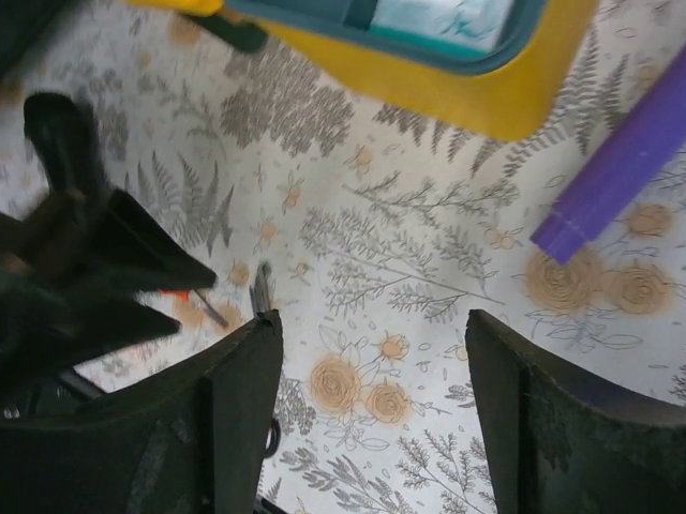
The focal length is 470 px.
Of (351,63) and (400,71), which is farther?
(351,63)

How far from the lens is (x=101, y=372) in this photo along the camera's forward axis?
447 millimetres

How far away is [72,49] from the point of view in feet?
1.561

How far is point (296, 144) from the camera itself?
35.5 cm

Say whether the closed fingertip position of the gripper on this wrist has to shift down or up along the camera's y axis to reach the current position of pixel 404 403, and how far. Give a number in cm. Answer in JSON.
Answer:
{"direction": "down", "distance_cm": 7.9}

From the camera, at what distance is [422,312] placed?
307 mm

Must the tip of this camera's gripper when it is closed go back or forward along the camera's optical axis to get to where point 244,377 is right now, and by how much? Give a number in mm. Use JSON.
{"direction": "back", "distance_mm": 42}

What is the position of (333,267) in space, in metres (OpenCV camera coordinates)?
(-0.006, 0.007, 0.338)

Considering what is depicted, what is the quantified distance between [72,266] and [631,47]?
1.037 ft

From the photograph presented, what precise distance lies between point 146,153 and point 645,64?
0.389 metres

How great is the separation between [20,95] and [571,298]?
1.867 feet

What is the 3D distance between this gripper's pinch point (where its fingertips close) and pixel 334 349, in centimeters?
19.3

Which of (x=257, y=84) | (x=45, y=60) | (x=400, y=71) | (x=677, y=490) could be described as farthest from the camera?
(x=45, y=60)

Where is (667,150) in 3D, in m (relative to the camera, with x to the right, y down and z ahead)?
(0.165, -0.054, 0.223)

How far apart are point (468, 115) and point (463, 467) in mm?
218

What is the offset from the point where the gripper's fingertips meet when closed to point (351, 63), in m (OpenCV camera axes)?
(-0.006, -0.117, 0.083)

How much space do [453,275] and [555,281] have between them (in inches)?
2.46

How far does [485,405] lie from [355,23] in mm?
168

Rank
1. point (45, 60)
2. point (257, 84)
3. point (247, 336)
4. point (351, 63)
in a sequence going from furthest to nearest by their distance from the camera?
point (45, 60)
point (257, 84)
point (351, 63)
point (247, 336)

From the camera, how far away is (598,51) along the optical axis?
262 mm

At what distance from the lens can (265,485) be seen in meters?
0.360

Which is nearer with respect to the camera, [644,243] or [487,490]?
[644,243]

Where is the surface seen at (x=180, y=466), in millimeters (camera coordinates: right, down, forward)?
(-25, 33, 74)

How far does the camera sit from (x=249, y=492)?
0.110m

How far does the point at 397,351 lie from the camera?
1.031 ft

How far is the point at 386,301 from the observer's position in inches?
12.54

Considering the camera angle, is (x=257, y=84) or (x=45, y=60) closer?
(x=257, y=84)
